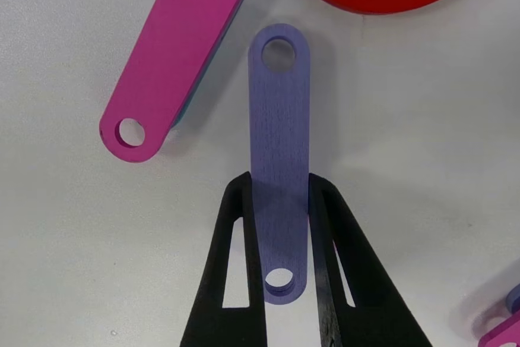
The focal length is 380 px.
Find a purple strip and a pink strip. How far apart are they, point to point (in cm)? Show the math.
Purple strip: pixel (279, 120), depth ≈ 11.1 cm
Pink strip: pixel (167, 68), depth ≈ 11.3 cm
Gap in the image plane ≈ 3.7 cm
Depth gap = 11.3 - 11.1 = 0.2 cm
Total distance = √(gap in the image plane² + depth gap²) = √(3.7² + 0.2²) = 3.7 cm
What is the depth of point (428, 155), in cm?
13.0
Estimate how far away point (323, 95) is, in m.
0.12
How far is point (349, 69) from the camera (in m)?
0.12
